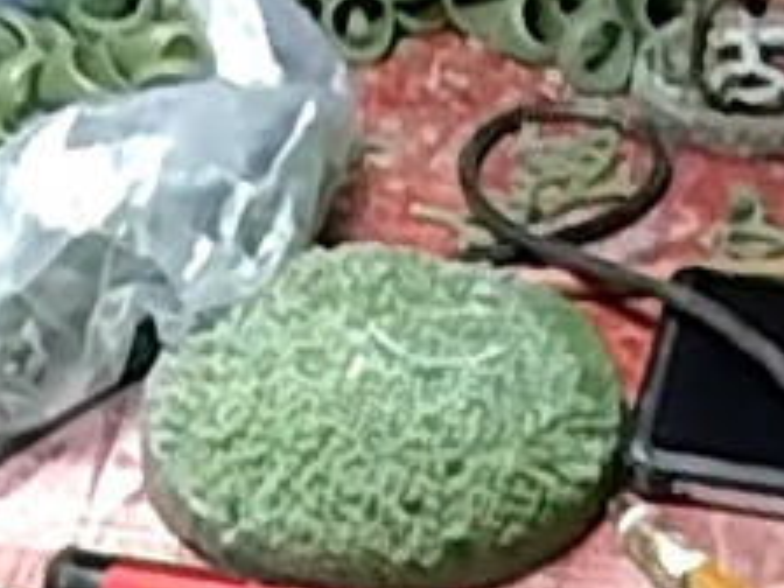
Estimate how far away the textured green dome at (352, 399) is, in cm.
47.0
